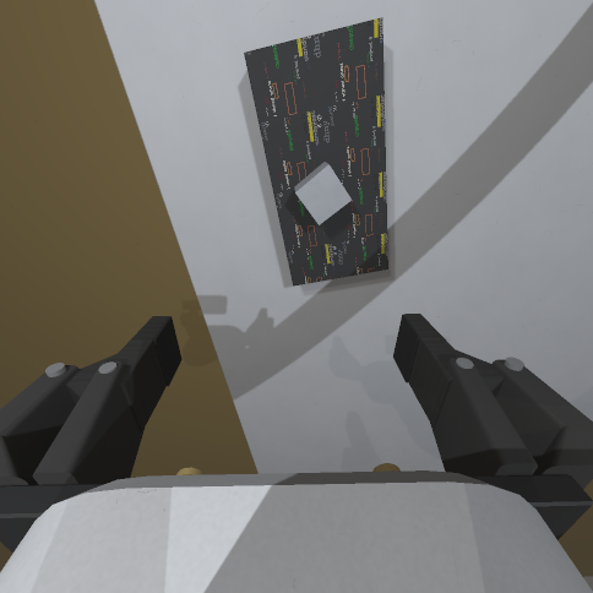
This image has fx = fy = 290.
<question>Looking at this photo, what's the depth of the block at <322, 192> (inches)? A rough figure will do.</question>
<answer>12</answer>
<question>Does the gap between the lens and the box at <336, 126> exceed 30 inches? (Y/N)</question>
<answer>N.</answer>
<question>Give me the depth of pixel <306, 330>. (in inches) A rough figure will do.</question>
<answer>19</answer>
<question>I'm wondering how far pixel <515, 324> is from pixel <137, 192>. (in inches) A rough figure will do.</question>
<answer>49</answer>
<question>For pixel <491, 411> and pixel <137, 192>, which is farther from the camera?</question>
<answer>pixel <137, 192></answer>
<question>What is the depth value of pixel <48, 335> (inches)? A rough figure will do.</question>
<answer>56</answer>
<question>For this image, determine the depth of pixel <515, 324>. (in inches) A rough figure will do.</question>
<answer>20</answer>
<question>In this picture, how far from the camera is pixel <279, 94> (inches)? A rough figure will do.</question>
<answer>12</answer>
